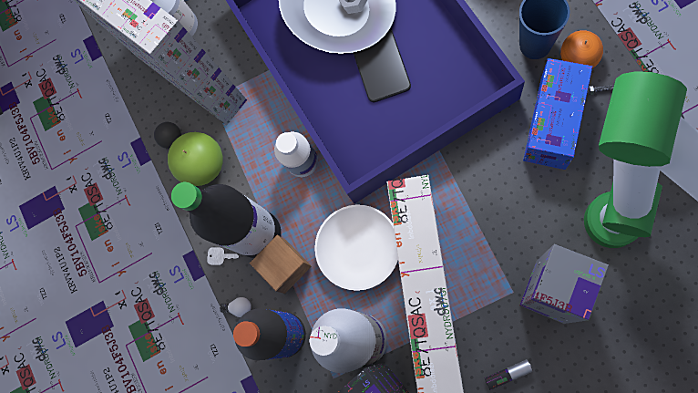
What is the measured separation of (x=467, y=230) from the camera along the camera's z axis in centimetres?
102.5

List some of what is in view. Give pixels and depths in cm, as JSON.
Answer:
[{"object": "bowl", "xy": [356, 247], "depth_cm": 104.1}, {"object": "box", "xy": [564, 285], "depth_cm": 80.6}, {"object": "ball", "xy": [167, 134], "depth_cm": 108.4}, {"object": "cube", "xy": [280, 264], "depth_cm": 99.8}]

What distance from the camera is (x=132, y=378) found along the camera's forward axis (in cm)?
172.8

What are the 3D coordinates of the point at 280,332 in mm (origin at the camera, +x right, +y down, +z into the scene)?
(-89, 175, 892)

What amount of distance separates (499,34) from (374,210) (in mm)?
343

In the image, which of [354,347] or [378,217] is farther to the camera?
[378,217]

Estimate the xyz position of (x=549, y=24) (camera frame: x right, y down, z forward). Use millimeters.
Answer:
(301, -258, 1032)

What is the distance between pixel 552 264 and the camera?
813mm

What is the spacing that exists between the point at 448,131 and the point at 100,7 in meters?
0.49

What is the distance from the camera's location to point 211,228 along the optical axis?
85.8 centimetres

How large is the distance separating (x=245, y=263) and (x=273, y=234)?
0.258 feet

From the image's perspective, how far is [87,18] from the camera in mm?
1196

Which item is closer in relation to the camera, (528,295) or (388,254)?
(528,295)

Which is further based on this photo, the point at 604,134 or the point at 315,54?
the point at 315,54

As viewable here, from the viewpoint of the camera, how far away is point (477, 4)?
109.4 cm

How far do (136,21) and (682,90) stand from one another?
61.6cm

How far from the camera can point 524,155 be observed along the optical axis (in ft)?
3.37

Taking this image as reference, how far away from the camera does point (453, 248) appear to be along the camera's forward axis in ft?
3.36
